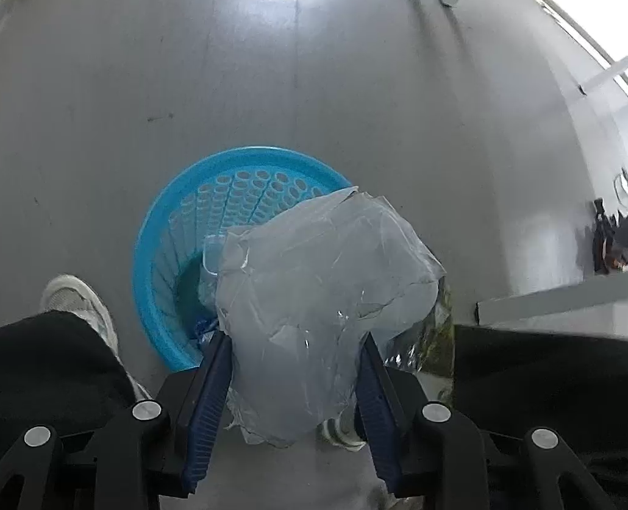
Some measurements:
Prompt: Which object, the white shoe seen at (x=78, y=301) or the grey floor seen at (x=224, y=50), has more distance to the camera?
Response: My answer is the grey floor.

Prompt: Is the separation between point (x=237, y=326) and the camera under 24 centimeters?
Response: yes

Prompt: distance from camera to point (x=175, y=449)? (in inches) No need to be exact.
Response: It's 3 inches away.

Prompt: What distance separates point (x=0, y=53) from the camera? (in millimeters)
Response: 466 millimeters from the camera.

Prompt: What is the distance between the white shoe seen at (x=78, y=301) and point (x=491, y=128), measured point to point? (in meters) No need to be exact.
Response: 1.04 meters

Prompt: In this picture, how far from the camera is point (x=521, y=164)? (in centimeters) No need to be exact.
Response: Depth: 95 centimeters.

